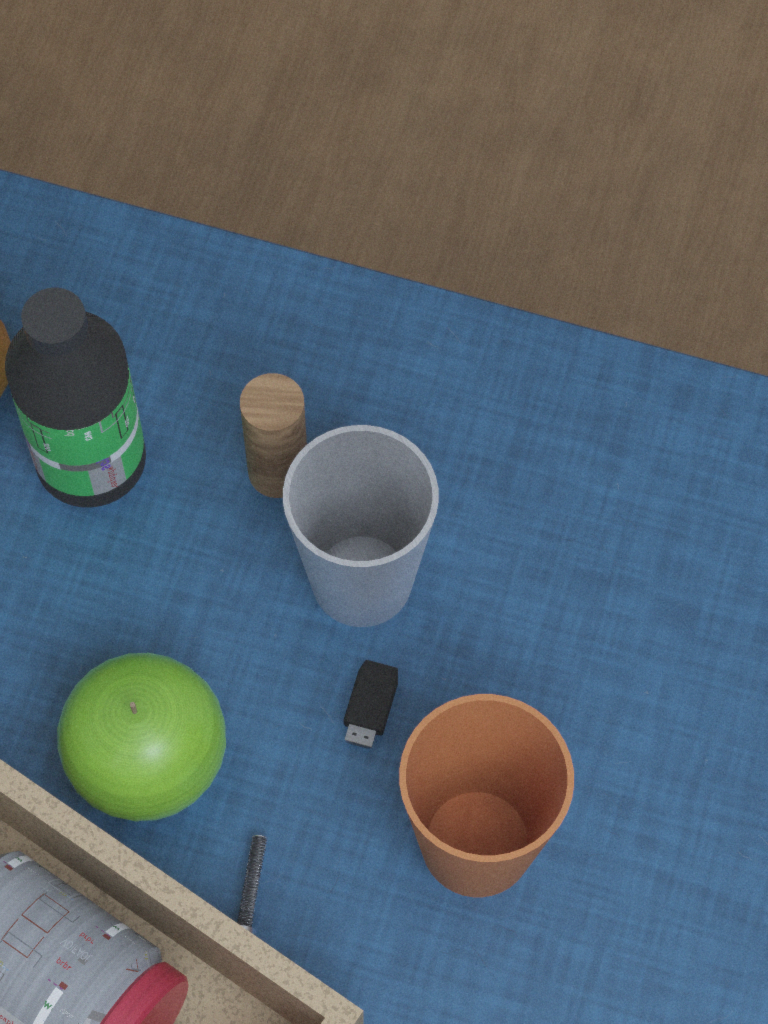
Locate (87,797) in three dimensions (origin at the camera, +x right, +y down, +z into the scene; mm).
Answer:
(-142, 137, 1100)

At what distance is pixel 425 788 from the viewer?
3.605 ft

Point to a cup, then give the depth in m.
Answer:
[361,519], 1.183 m

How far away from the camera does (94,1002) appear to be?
1.015 m

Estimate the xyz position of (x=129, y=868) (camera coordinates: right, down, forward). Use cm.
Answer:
(-11.7, 16.4, 105.3)

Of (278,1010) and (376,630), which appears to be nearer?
(278,1010)

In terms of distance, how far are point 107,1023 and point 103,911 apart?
0.062 metres

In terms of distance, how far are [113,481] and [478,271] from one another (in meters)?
0.845

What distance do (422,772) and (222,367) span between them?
279 millimetres

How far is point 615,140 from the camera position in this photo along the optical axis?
203.7cm

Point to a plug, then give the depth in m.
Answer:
(370,703), 1.156 m

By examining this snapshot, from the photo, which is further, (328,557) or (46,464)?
(46,464)

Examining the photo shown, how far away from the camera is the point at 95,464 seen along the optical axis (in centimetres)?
116.4

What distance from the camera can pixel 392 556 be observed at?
1.082 m

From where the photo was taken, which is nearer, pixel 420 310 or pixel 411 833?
pixel 411 833

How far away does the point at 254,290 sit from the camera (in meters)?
1.263

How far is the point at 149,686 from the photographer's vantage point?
109.1cm

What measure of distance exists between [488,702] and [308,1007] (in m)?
0.160

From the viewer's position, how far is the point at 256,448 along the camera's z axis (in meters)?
1.163
